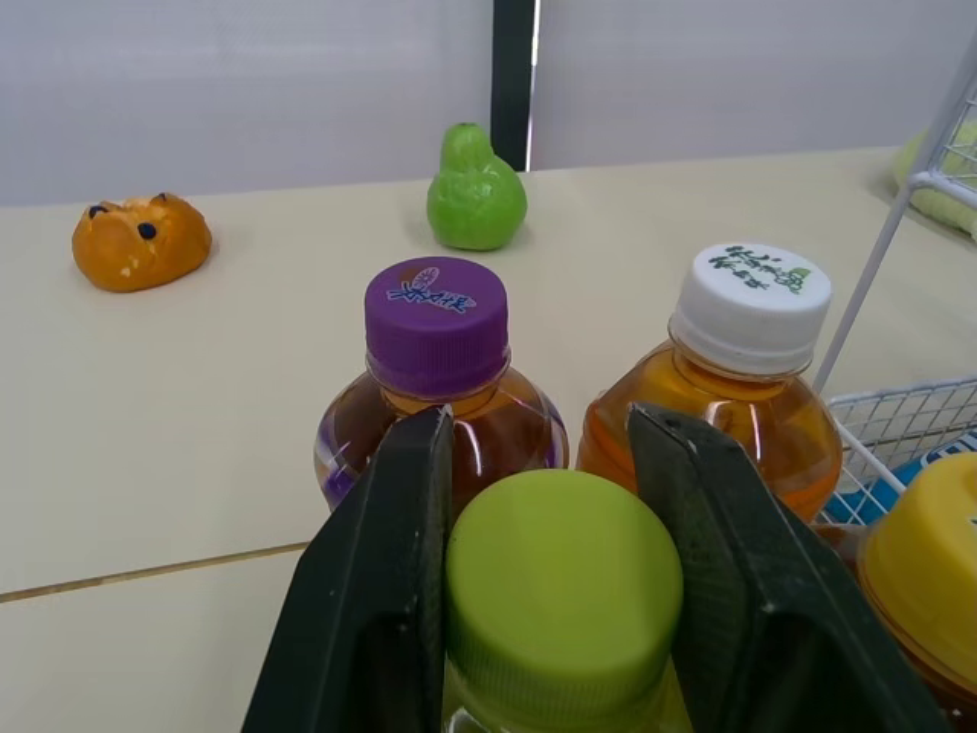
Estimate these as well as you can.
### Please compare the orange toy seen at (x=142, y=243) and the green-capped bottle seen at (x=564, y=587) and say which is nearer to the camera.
The green-capped bottle

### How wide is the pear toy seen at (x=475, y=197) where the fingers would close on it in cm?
7.0 centimeters

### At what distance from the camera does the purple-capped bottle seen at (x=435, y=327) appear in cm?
11.2 centimeters

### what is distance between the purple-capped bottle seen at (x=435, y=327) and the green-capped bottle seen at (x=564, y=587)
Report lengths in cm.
5.6 centimeters

